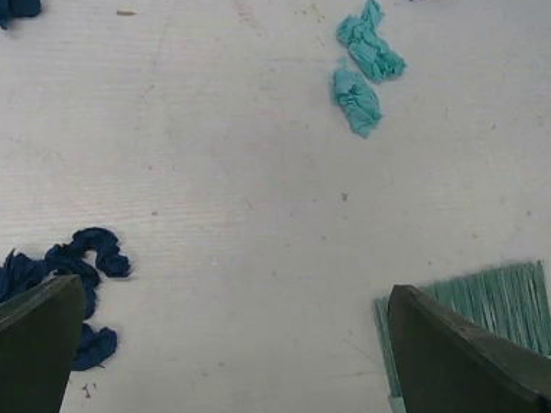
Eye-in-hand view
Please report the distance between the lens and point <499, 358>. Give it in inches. ~3.6 inches.
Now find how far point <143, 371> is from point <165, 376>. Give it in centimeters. ~1.3 centimeters.
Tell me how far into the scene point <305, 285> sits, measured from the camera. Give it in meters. ~0.360 meters.
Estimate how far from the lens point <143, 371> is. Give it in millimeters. ~335 millimeters.
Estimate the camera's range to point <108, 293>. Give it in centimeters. ~33.8 centimeters.
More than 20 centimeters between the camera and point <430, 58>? Yes.
